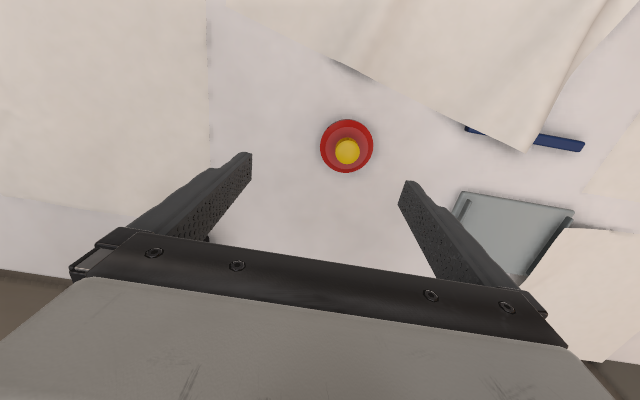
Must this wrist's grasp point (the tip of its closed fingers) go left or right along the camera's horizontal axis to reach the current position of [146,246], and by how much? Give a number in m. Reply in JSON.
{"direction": "left", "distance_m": 0.058}

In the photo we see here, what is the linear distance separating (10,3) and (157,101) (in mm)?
141

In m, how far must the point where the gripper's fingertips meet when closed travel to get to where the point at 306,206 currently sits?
0.146

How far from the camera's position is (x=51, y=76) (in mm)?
269

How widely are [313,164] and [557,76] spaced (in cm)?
27.1

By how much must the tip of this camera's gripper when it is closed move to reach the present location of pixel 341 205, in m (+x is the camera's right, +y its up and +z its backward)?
(0.024, -0.025, -0.138)

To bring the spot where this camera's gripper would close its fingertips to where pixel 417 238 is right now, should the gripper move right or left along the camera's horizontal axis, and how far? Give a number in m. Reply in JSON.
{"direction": "right", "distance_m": 0.060}

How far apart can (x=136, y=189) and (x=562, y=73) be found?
52.9 centimetres

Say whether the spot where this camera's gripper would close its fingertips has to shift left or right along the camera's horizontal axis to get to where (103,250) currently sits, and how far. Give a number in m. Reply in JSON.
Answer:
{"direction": "left", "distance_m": 0.079}

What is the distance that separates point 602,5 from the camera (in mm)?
221

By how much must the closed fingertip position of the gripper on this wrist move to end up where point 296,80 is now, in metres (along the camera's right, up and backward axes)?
(-0.033, 0.119, -0.069)

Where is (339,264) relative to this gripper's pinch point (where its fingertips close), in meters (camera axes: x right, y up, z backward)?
(0.000, -0.038, 0.128)

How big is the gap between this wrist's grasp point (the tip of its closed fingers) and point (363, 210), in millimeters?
154

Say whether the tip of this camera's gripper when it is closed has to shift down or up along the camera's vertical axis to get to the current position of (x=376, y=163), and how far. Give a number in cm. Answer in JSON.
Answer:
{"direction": "up", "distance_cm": 3.0}

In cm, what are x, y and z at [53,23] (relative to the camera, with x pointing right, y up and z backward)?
(-27.3, 18.1, -24.8)

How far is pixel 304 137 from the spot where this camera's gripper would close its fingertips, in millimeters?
118

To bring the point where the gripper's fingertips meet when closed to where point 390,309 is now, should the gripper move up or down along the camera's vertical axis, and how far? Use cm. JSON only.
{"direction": "down", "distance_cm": 4.7}

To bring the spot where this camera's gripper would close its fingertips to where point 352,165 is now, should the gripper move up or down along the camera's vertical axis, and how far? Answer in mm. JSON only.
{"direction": "up", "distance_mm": 26}

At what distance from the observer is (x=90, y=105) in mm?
290

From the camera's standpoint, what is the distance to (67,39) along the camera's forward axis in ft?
0.841
